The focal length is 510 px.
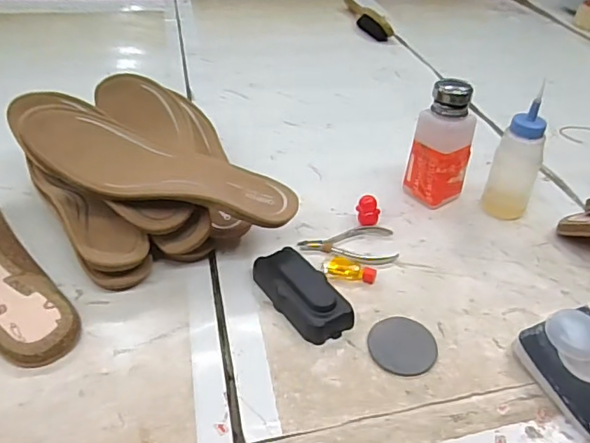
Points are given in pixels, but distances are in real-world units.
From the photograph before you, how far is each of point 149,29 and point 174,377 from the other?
86.3cm

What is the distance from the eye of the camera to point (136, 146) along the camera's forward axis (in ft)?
1.676

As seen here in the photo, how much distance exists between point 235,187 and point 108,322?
0.165 m

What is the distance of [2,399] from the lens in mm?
385

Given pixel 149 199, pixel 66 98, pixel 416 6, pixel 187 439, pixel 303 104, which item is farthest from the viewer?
pixel 416 6

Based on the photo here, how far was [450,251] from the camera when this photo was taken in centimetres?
52.8

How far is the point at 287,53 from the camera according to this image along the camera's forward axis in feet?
3.211

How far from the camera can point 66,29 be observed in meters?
1.049

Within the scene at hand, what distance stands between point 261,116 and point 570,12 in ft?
2.917

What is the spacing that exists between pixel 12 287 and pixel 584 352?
47.9 centimetres

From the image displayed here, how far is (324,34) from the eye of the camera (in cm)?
104.8

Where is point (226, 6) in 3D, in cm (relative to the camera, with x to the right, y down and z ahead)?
(-15.1, -48.0, 116.2)

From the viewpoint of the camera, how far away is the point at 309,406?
382mm

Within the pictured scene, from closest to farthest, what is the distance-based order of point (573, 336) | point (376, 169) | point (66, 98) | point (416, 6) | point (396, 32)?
point (573, 336), point (66, 98), point (376, 169), point (396, 32), point (416, 6)

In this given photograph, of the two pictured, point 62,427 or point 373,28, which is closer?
point 62,427

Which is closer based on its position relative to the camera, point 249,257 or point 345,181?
point 249,257

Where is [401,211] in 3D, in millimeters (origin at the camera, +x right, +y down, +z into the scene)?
(124, -12, 582)

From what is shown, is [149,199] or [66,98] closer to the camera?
[149,199]

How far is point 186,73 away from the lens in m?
0.883

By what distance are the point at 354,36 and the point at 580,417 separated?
853mm

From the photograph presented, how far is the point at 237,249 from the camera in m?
0.527

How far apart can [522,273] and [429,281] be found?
0.098 m

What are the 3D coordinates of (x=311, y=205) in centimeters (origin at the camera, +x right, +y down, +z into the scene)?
(1.9, -1.8, 58.6)
